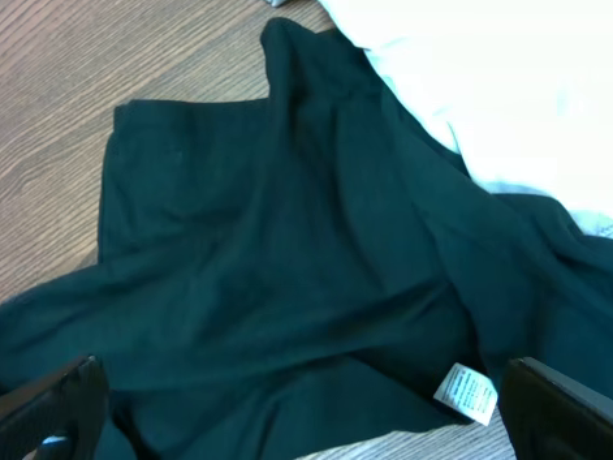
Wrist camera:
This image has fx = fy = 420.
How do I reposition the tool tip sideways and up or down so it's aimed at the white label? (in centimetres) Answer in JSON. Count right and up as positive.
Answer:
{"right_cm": 9.7, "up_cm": -12.6}
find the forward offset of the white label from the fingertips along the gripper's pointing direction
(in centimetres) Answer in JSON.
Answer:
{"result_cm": 11.6}
